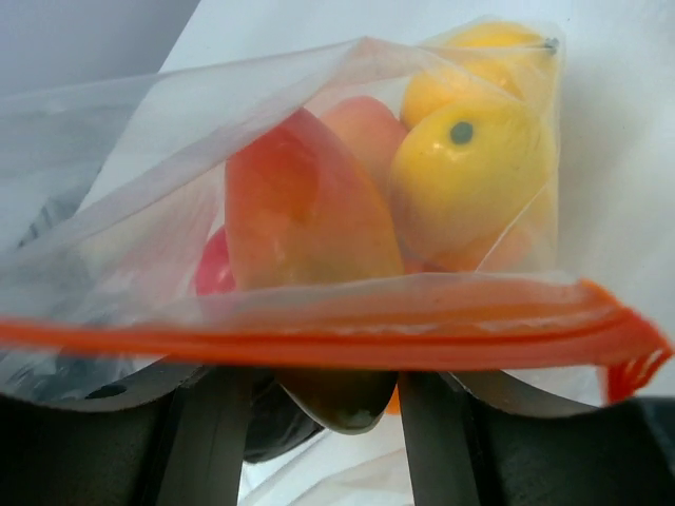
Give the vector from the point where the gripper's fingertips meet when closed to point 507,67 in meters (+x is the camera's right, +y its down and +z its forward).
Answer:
(0.076, -0.101, 0.025)

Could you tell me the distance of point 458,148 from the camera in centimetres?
13.9

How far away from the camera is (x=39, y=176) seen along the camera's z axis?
17.26 inches

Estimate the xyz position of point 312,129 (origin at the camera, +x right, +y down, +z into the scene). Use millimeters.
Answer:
(-8, -43, 139)

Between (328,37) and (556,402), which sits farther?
(328,37)

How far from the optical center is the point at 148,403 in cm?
6.5

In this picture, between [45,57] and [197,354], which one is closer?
[197,354]

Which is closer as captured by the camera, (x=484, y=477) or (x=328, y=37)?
(x=484, y=477)

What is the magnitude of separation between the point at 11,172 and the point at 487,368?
1.752ft

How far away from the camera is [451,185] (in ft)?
0.46

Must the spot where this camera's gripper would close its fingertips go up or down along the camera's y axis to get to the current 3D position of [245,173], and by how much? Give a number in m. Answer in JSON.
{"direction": "up", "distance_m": 0.046}

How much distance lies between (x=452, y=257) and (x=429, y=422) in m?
0.06

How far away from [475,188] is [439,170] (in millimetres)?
13

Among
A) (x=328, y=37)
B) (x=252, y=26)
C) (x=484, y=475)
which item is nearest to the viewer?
(x=484, y=475)

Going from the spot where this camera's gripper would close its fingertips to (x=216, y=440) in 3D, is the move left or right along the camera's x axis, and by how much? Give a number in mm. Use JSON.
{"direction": "left", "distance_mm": 25}

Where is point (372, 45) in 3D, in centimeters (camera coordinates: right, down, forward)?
(2.5, -15.0, 29.3)

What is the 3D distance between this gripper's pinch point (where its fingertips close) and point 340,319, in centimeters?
3.9

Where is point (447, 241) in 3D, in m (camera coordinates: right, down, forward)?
(0.039, -0.005, 0.146)

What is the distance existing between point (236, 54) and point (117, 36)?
0.20 m

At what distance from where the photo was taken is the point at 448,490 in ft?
0.29

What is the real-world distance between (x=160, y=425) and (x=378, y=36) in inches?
12.13

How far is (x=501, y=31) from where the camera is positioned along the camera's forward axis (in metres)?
0.18

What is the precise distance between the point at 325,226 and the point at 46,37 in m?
0.50

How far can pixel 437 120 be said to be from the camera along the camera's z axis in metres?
0.15

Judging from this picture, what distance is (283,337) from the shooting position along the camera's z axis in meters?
0.11

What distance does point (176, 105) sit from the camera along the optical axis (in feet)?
1.32

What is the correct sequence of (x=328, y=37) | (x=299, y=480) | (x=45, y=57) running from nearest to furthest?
(x=299, y=480) → (x=328, y=37) → (x=45, y=57)
